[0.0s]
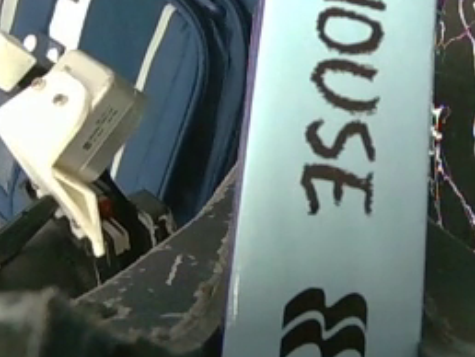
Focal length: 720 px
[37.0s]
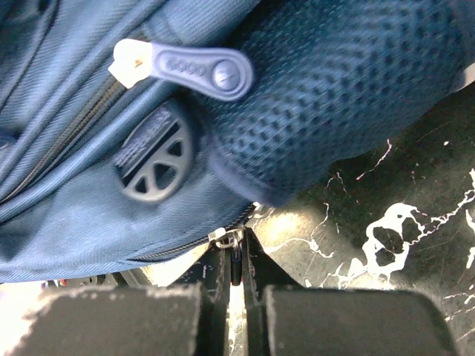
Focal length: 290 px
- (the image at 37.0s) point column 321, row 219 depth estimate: 0.176 meters.
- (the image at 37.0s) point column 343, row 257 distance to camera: 0.171 meters.
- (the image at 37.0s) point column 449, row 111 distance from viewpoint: 0.136 meters.
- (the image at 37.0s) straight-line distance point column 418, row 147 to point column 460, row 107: 0.024 meters.
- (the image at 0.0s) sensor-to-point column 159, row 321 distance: 0.077 meters.
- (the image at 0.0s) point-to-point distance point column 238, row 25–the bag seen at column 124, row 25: 0.102 meters.
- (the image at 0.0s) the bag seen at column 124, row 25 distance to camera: 0.484 meters.
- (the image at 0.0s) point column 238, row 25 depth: 0.416 meters.
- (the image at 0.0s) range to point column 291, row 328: 0.070 meters.
